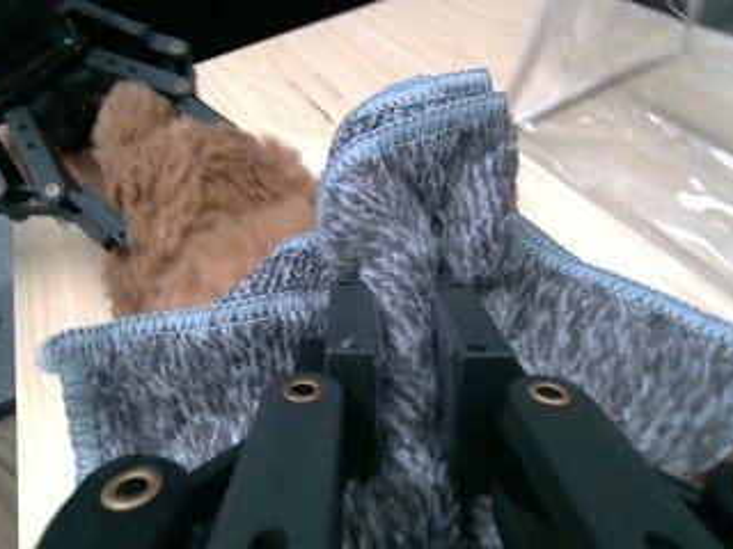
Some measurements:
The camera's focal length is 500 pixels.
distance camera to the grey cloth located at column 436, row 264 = 11 cm
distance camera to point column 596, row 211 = 31 cm
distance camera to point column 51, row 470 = 23 cm
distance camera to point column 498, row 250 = 12 cm
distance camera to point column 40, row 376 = 27 cm
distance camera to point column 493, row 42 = 48 cm
